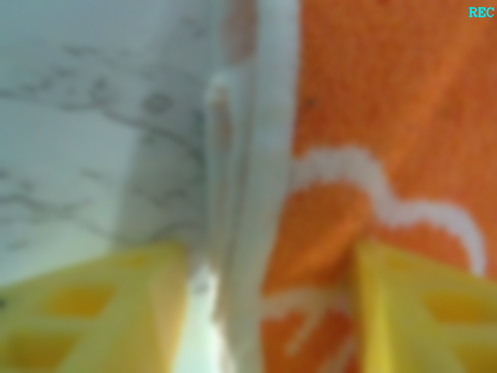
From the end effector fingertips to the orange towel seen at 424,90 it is 5.1 centimeters.
